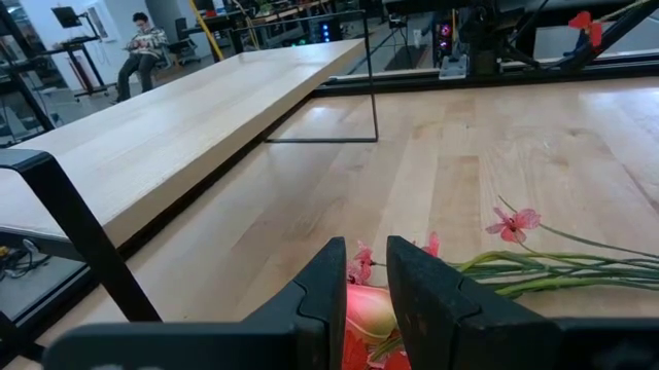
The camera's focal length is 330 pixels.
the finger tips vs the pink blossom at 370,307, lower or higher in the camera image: higher
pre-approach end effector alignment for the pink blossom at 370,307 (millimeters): 11 to the right and 74 down
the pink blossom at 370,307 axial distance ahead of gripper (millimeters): 59
